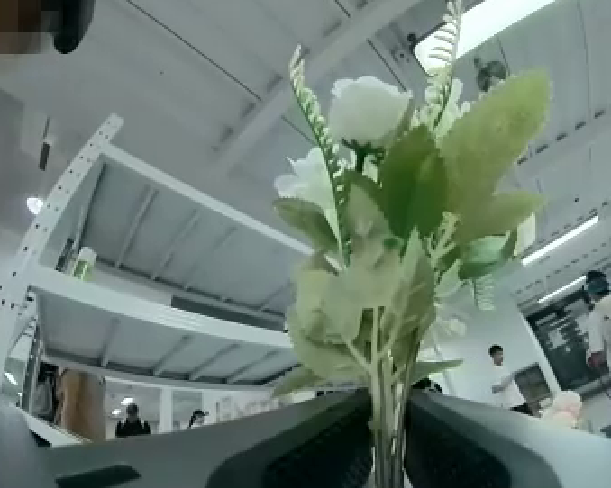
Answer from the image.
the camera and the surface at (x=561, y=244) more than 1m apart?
yep
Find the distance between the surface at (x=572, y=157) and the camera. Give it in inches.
69.7in
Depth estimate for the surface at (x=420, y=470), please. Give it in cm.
7.3cm
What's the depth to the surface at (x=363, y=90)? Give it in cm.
10.3cm
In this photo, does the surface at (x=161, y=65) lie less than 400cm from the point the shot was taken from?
yep
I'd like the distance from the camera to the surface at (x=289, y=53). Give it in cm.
149.5cm
